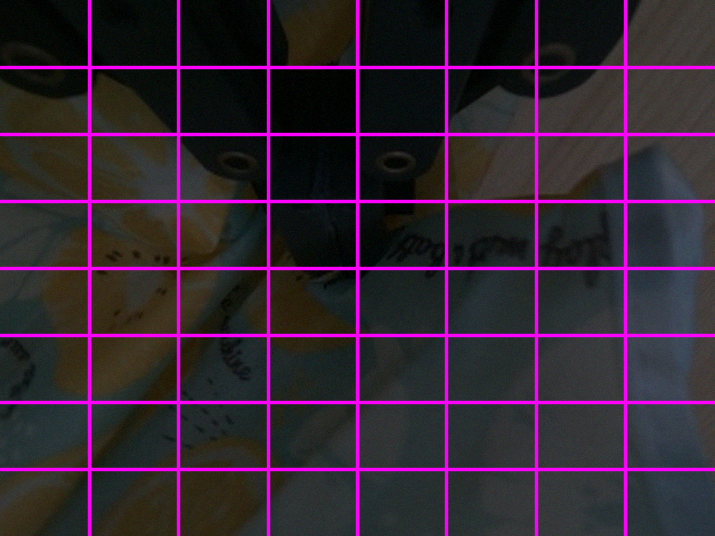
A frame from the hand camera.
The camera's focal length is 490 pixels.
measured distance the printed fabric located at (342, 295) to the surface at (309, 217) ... 0.026 m
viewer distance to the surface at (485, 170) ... 0.137 m
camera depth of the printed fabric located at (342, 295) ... 0.105 m
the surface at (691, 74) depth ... 0.137 m
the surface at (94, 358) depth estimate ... 0.122 m
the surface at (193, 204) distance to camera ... 0.098 m
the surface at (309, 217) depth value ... 0.085 m
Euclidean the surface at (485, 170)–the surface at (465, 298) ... 0.076 m
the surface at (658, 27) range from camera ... 0.130 m
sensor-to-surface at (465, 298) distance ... 0.071 m
